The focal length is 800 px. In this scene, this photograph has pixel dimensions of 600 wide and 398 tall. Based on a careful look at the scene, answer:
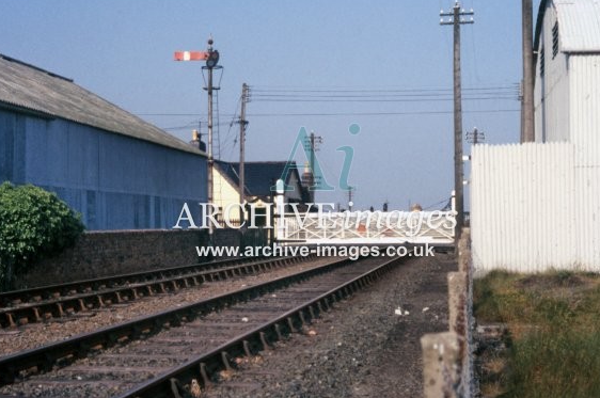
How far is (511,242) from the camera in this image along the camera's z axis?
59.0ft

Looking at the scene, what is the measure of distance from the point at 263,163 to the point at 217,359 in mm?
64392

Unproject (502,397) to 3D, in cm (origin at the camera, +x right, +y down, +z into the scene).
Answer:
(201, 197, 791)

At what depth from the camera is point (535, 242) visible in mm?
17852

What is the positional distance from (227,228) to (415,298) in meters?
18.0

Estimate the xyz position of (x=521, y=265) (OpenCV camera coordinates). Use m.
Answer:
(5.00, 1.49, 17.94)

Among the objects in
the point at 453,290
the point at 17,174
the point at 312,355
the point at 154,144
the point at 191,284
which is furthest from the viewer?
the point at 154,144

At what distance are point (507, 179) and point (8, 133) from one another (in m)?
14.9

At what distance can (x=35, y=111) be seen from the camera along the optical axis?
25186mm

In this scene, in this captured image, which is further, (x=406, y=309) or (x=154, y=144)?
(x=154, y=144)

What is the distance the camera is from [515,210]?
17966 mm

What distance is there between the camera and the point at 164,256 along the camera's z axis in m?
27.9

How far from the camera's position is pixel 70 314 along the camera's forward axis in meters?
14.2

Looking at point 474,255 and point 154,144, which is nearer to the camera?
point 474,255

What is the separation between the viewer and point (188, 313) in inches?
543

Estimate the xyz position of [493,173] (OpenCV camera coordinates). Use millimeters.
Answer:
(4409, -583, 18096)

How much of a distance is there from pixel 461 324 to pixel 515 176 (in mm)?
13514

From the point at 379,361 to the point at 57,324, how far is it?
18.2 feet

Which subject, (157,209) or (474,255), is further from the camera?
(157,209)

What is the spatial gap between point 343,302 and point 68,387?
9.44 metres

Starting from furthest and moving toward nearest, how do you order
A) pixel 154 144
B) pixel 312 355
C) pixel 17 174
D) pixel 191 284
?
1. pixel 154 144
2. pixel 17 174
3. pixel 191 284
4. pixel 312 355

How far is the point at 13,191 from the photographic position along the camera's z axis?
19577 millimetres

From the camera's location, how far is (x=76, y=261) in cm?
2161
